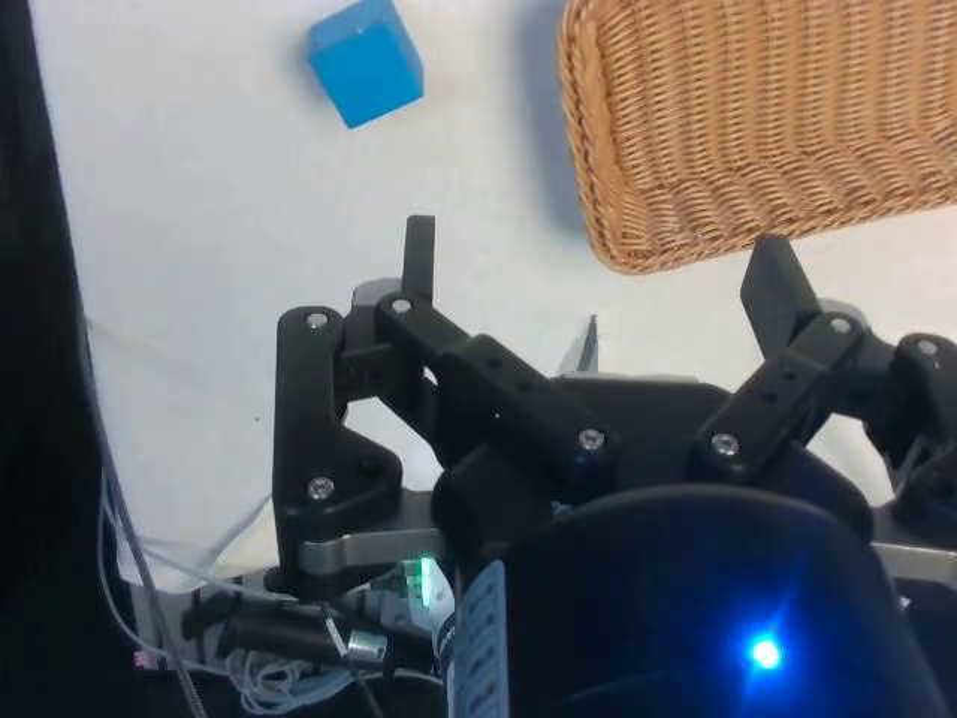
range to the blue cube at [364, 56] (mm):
508
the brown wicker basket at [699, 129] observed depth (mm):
589
